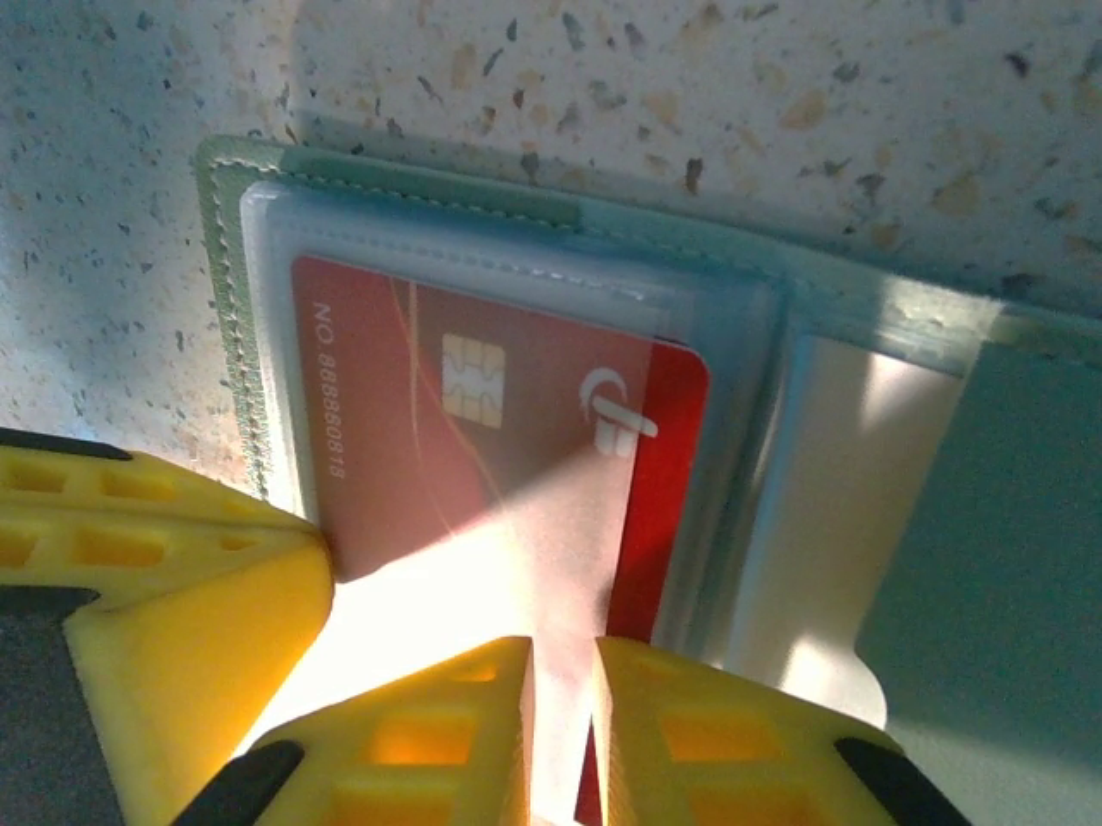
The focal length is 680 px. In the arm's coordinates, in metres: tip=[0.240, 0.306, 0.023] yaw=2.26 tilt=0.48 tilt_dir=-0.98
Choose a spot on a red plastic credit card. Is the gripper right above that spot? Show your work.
Red plastic credit card: at (482, 431)
Going straight down, the gripper lands at: (567, 664)
Offset right in the image ≈ -0.010 m
Offset up in the image ≈ 0.035 m
Image right, in the arm's axes = (cos(yaw), sin(yaw)) = (cos(2.26), sin(2.26)) = (-0.636, 0.772)
Image up, in the arm's axes = (-sin(yaw), cos(yaw)) = (-0.772, -0.636)
Move = offset right · image right + offset up · image up = -0.010 · (-0.636, 0.772) + 0.035 · (-0.772, -0.636) = (-0.021, -0.030) m
Goal = tip + move = (0.240, 0.306) + (-0.021, -0.030) = (0.219, 0.276) m
Length of the move = √((-0.021)² + (-0.030)²) = 0.037 m
Lined up (within 0.02 m)? 0.037 ≥ 0.02, so no
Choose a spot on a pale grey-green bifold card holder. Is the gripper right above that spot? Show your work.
Pale grey-green bifold card holder: at (1015, 570)
Going straight down, the gripper lands at: (567, 664)
Offset right in the image ≈ 0.047 m
Offset up in the image ≈ 0.029 m
Image right, in the arm's axes = (cos(yaw), sin(yaw)) = (cos(2.26), sin(2.26)) = (-0.636, 0.772)
Image up, in the arm's axes = (-sin(yaw), cos(yaw)) = (-0.772, -0.636)
Move = offset right · image right + offset up · image up = 0.047 · (-0.636, 0.772) + 0.029 · (-0.772, -0.636) = (-0.052, 0.018) m
Goal = tip + move = (0.240, 0.306) + (-0.052, 0.018) = (0.188, 0.324) m
Length of the move = √((-0.052)² + 0.018²) = 0.055 m
Lined up (within 0.02 m)? 0.055 ≥ 0.02, so no
